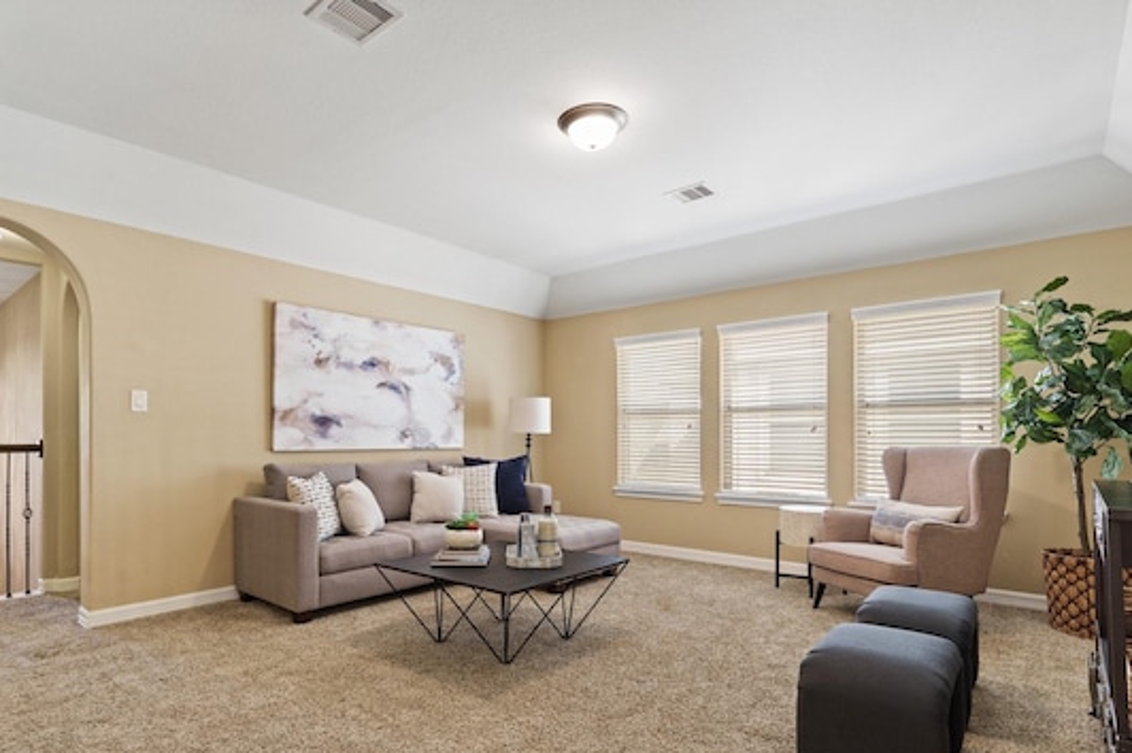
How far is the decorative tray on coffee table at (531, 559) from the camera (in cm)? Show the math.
Edge pixels: (504, 555), (563, 560)
True span ≈ 30.4 cm
Span in the image = √((563 - 504)² + (560 - 555)²) = 59 px
Focal length ≈ 640 px
Distance from the camera = focal length × true span / span in the image = 640 × 30.4 / 59 = 329.8 cm
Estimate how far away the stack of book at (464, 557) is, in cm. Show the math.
Edge pixels: (433, 556), (490, 555)
True span ≈ 30.1 cm
Span in the image = √((490 - 433)² + (556 - 555)²) = 57 px
Distance from the camera = focal length × true span / span in the image = 640 × 30.1 / 57 = 338.0 cm
